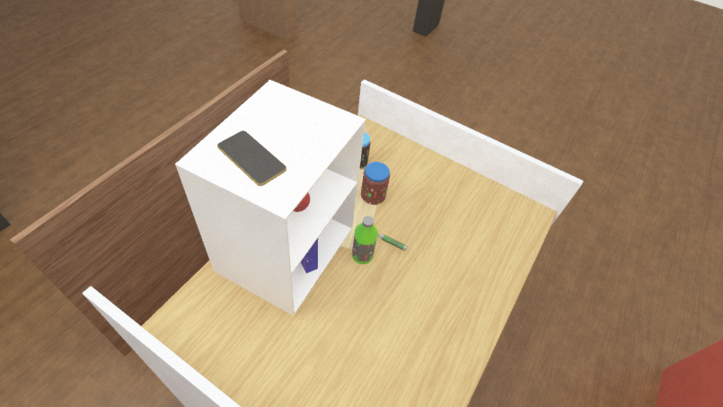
| the point at (625, 286) distance to camera | 215.2 centimeters |
| the bottle @ (365, 241) to the phone @ (251, 158) depth separation | 28.8 centimeters |
| Distance (the jar @ (374, 182), the point at (110, 394)) | 130.6 centimeters |
| the point at (110, 394) depth from viewpoint | 165.2 centimeters |
| distance between the bottle @ (365, 241) and the point at (224, 256) | 36.6 centimeters |
| nearer the camera, the jar @ (374, 182) or the point at (267, 287) | the point at (267, 287) |
